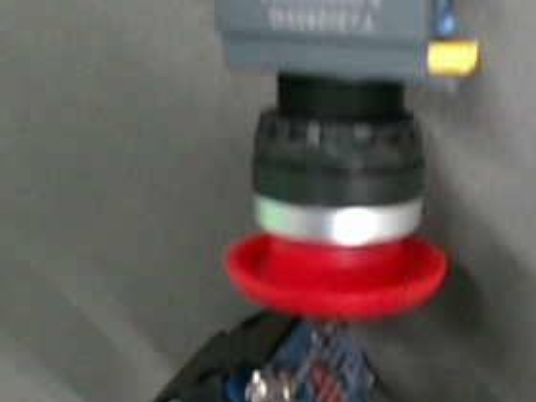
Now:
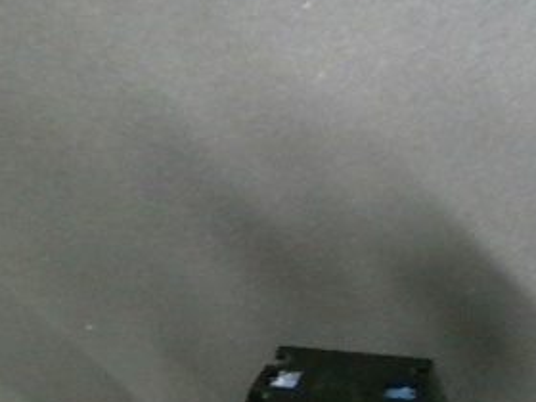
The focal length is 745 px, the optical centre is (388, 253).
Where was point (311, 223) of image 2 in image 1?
out of view
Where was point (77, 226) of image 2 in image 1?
out of view
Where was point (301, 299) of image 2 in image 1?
out of view
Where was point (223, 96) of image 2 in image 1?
out of view
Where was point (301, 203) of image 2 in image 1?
out of view
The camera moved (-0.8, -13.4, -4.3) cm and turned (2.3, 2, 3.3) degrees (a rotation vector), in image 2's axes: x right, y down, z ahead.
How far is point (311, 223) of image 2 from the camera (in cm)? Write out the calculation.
Match in image 1: out of view, so can't triangulate
Estimated depth: about 14.5 cm
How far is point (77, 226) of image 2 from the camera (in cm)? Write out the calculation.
Match in image 1: out of view, so can't triangulate
Estimated depth: about 15.3 cm
